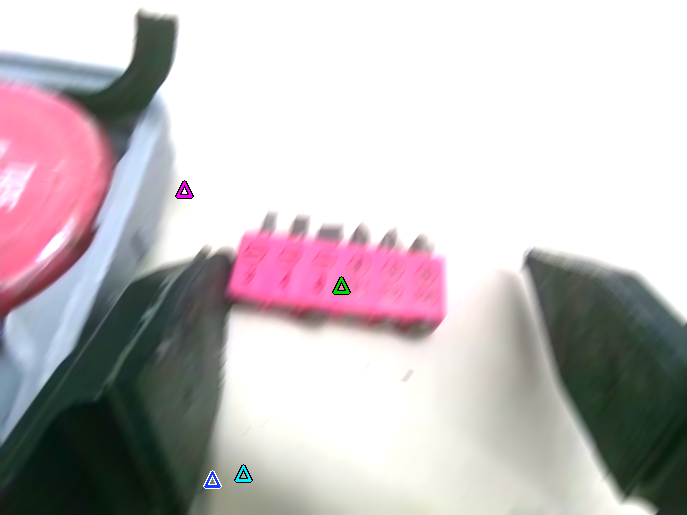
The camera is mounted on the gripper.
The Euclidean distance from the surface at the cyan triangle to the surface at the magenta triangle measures 6.9 cm.
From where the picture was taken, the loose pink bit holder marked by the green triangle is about 9.2 cm away.
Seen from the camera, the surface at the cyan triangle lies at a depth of 8.0 cm.
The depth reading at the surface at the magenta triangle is 10.9 cm.
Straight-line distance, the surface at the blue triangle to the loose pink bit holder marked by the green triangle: 4.5 cm.
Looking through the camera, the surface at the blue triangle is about 7.9 cm away.
